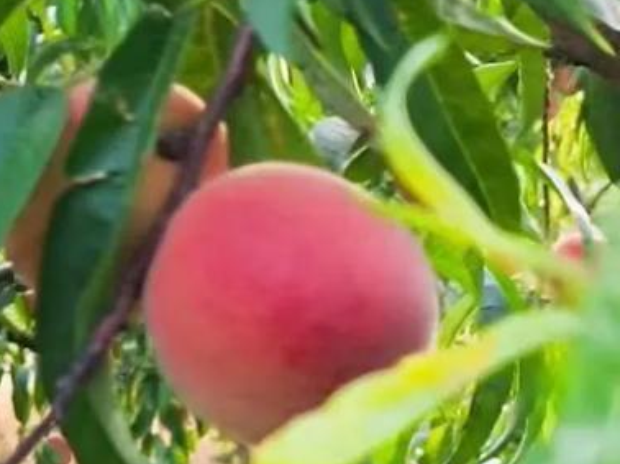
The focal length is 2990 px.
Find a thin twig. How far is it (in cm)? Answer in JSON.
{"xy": [97, 343], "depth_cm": 74.3}
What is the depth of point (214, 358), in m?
0.750
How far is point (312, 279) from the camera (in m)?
0.743
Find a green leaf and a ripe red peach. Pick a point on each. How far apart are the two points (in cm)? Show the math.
Green leaf: at (95, 268), depth ≈ 75.8 cm
Ripe red peach: at (281, 295), depth ≈ 73.9 cm
Offset across the image ≈ 4.5 cm
Depth offset = 75.8 − 73.9 = 1.9 cm
Straight-line distance = √(offset across the image² + depth offset²) = √(4.5² + 1.9²) = 4.9 cm
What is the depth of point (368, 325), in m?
0.743
